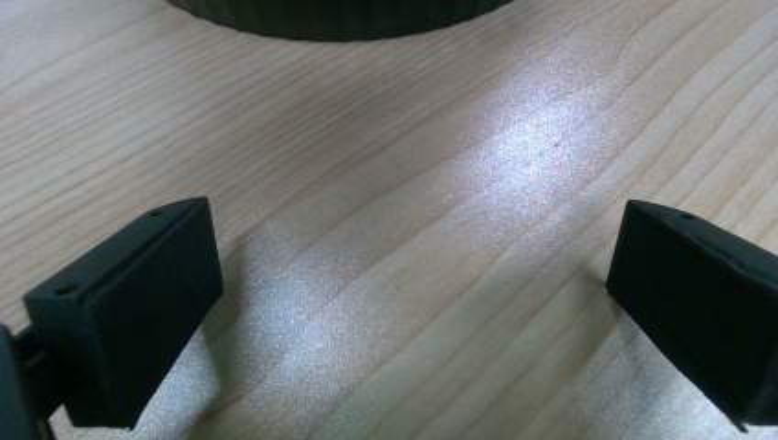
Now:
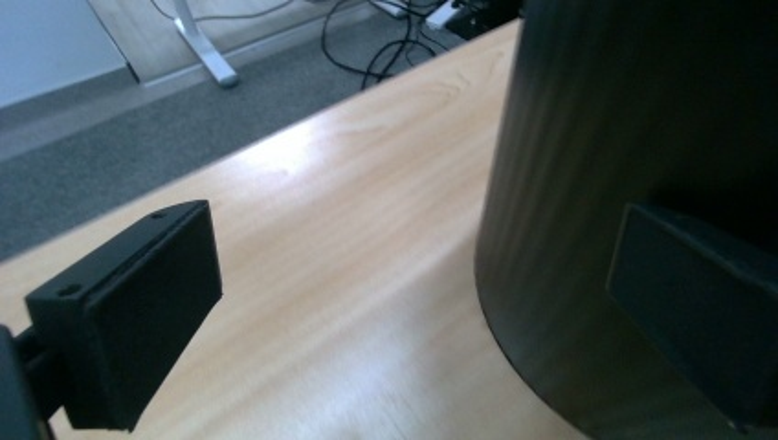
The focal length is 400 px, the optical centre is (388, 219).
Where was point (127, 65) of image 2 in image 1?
out of view
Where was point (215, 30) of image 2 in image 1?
out of view
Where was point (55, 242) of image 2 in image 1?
out of view
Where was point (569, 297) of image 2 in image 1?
out of view
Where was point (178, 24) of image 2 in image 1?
out of view
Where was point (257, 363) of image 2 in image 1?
out of view
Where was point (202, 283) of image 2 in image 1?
on the gripper
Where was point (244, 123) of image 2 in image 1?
out of view
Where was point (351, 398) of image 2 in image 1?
out of view
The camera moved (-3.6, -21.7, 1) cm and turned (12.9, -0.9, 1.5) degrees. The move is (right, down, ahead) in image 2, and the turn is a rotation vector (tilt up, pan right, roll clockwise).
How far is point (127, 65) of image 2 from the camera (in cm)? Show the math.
Match in image 1: out of view, so can't triangulate
Depth ≈ 136.8 cm
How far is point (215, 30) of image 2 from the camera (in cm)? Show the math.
Match in image 1: out of view, so can't triangulate
Depth ≈ 162.5 cm
